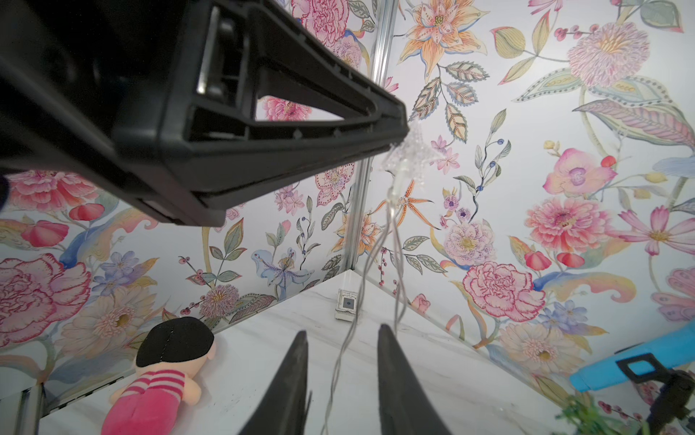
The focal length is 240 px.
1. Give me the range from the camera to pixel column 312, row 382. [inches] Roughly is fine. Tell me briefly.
It's 19 inches away.
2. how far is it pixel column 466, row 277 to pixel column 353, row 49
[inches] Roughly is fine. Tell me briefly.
Best guess: 25 inches.
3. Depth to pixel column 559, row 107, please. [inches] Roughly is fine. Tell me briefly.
Maybe 18 inches.
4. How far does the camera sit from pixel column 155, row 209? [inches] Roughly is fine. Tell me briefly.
About 3 inches.
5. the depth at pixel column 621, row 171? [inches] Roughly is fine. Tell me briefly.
Estimated at 17 inches.
